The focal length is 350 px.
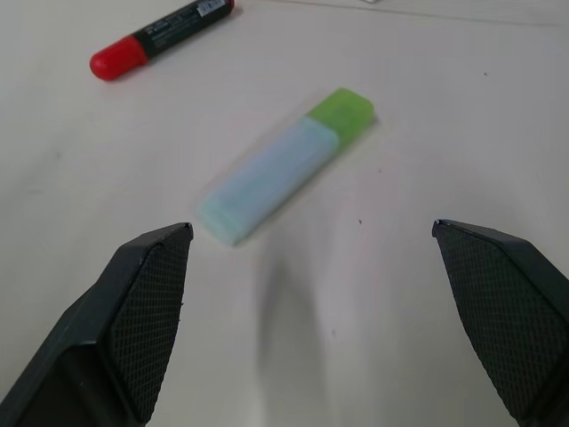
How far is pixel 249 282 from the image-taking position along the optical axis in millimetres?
135

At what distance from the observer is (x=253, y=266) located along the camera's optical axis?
0.458ft

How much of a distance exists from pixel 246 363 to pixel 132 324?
62 millimetres

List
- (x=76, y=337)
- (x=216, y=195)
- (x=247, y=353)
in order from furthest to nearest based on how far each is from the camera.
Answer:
(x=216, y=195), (x=247, y=353), (x=76, y=337)

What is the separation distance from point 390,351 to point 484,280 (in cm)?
5.2

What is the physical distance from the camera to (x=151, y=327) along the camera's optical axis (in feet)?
0.231

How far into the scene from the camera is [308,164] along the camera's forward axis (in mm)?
169

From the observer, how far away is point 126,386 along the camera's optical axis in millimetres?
61

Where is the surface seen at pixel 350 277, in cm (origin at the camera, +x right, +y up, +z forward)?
(2.8, -2.5, 13.8)

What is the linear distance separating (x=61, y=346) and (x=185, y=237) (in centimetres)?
4.4

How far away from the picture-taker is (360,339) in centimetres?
12.2

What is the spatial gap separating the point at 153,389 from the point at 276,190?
0.105 m

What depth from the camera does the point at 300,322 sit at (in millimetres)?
127

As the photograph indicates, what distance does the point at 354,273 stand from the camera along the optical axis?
0.139m

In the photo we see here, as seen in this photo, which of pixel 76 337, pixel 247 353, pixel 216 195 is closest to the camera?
pixel 76 337

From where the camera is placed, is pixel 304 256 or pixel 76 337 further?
pixel 304 256

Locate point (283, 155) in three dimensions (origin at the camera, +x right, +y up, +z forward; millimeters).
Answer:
(2, 28, 172)

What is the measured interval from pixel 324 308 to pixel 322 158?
0.075m

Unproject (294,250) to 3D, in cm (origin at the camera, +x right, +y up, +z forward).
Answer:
(0.6, -1.6, 14.5)

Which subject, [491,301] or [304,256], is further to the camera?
[304,256]

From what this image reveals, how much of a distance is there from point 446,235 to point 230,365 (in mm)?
78

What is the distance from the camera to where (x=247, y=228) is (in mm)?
151
